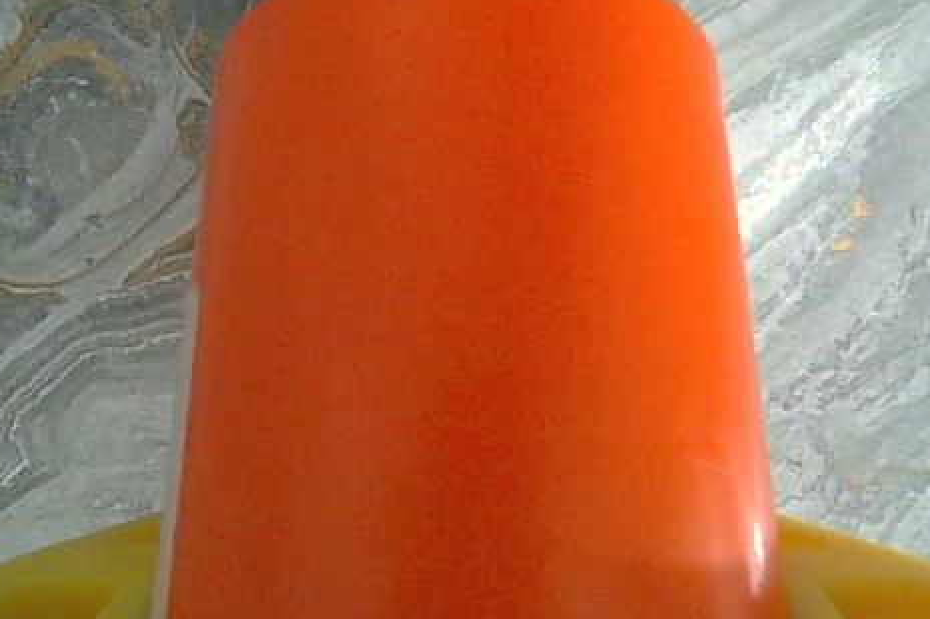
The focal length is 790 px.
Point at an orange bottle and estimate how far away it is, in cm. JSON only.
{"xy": [474, 501], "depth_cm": 5.4}
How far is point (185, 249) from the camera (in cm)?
13.0
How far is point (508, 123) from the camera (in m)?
0.062
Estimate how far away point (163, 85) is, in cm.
12.4
